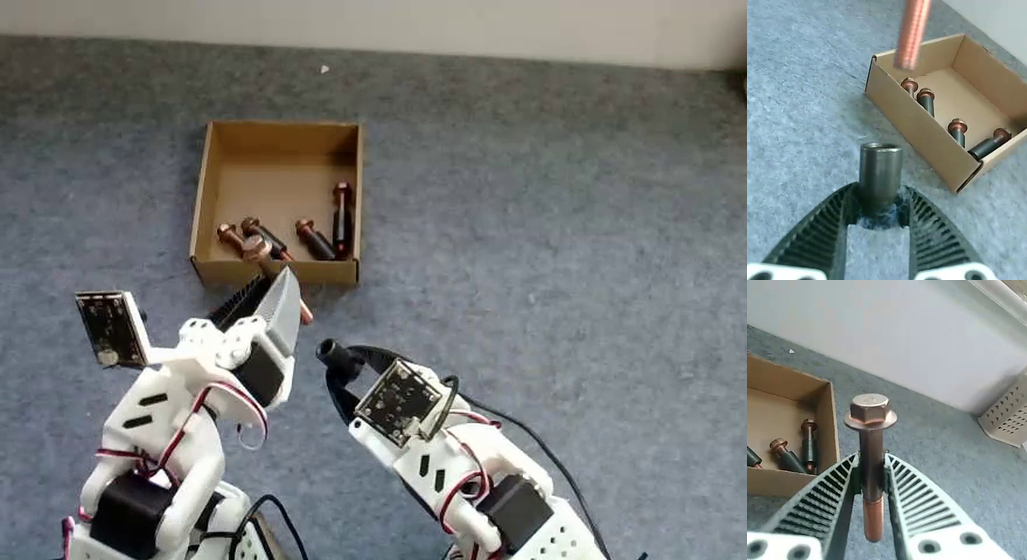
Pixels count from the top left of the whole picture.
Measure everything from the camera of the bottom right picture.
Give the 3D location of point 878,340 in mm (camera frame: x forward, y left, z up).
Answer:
(490, 16, 148)

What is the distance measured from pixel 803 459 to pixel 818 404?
9.7cm

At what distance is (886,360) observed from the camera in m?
0.522

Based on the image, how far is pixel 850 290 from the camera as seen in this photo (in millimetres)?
420

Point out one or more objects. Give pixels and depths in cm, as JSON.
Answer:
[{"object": "beige perforated holder", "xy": [1022, 411], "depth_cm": 60.1}, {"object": "copper bolt", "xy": [871, 431], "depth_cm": 10.1}]

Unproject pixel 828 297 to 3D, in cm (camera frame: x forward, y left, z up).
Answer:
(41.9, 9.3, 19.6)

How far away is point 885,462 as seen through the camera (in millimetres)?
119

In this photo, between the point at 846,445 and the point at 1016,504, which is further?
the point at 1016,504

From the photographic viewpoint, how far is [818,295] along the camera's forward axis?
16.36 inches

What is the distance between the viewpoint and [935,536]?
0.076 meters

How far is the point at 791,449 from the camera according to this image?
0.986 feet

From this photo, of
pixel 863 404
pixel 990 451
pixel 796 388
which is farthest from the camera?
pixel 990 451

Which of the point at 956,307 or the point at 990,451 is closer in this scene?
the point at 956,307

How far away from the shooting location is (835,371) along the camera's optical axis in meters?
0.471

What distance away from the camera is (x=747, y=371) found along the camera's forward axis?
12.17 inches

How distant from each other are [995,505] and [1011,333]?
1.107ft

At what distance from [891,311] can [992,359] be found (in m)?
0.255

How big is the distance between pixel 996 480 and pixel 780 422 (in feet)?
1.370
